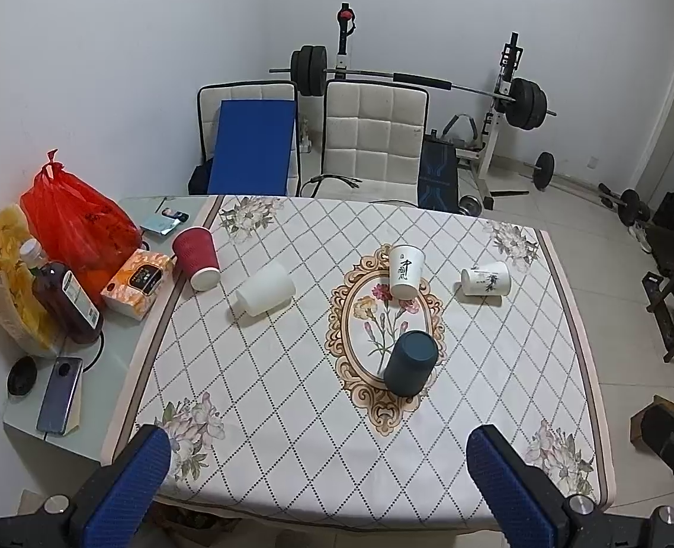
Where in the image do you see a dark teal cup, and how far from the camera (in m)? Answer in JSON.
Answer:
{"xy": [409, 355], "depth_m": 0.484}

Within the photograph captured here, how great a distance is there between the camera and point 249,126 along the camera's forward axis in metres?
1.262

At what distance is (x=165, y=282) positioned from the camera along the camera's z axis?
0.679m

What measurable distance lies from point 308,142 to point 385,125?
1.215 m

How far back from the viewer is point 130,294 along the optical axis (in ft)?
1.986

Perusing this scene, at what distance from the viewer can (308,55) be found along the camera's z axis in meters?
1.769

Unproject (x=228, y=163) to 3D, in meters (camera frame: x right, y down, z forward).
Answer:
(-0.394, -0.419, 1.270)

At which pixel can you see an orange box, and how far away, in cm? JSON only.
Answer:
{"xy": [135, 284], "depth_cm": 62.2}

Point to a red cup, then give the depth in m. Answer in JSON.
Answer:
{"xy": [196, 257], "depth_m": 0.655}

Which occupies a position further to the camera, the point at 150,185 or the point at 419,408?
the point at 150,185

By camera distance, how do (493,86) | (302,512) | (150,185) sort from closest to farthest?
(302,512) → (150,185) → (493,86)

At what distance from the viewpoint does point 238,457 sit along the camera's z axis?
47.0 centimetres

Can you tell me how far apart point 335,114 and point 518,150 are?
1.799 m

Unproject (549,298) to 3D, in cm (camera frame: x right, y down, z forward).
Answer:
(47.3, 4.0, 70.9)

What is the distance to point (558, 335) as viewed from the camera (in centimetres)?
64.4

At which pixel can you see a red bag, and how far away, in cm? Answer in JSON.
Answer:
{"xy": [76, 220], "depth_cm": 58.1}

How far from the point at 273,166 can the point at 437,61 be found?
155.3 cm

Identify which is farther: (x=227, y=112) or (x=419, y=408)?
(x=227, y=112)

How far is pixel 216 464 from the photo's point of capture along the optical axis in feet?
1.507

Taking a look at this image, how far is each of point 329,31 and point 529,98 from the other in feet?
4.164

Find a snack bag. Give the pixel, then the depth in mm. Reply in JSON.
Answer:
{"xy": [5, 279], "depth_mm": 409}

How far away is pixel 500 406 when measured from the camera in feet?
1.771

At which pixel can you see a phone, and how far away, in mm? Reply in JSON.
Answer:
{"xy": [58, 394], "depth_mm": 495}
